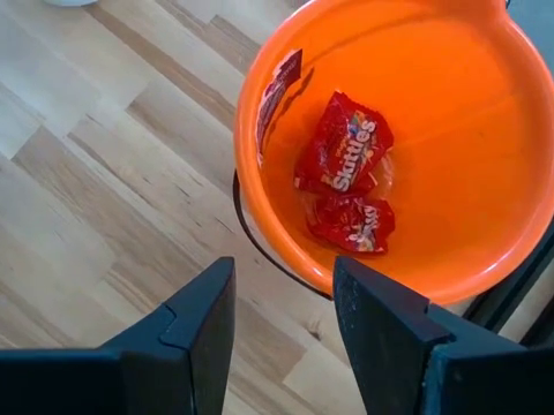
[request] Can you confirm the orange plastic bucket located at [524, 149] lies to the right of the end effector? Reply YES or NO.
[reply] YES
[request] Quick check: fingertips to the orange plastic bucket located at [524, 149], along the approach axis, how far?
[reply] roughly 10.6 centimeters
